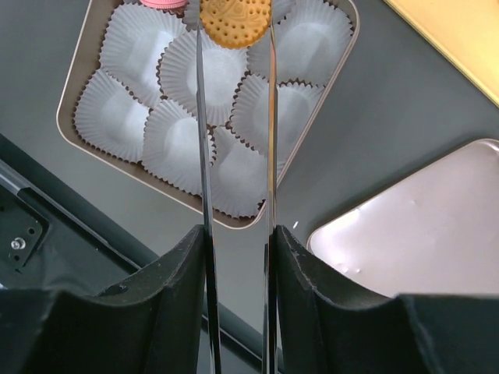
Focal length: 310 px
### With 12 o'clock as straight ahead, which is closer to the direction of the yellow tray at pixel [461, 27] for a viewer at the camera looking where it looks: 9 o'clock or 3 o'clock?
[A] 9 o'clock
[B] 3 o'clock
[B]

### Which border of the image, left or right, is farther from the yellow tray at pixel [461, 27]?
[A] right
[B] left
[B]

